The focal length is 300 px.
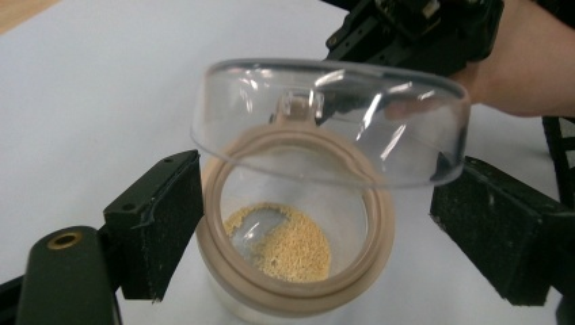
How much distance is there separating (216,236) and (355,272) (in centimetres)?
5.1

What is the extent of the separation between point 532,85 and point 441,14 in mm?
75

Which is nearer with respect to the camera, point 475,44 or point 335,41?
point 475,44

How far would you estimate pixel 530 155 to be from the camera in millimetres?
280

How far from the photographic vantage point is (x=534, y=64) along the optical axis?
16.4 centimetres

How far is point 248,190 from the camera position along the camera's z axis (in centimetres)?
21.5

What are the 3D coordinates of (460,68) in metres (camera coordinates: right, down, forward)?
(0.089, -0.049, 0.151)

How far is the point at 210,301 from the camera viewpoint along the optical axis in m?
0.173

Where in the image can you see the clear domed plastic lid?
(332, 118)

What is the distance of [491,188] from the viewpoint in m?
0.075

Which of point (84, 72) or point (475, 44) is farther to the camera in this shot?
point (84, 72)

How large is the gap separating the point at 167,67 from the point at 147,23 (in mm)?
65

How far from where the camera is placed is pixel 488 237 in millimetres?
76

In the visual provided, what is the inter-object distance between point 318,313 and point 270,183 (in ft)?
0.421

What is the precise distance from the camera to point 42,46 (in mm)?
252

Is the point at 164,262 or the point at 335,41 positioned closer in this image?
the point at 164,262

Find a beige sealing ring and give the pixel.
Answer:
[383,226]

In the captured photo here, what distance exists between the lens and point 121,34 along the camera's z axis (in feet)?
0.903

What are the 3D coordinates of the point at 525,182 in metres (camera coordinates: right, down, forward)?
(0.214, 0.017, 0.262)
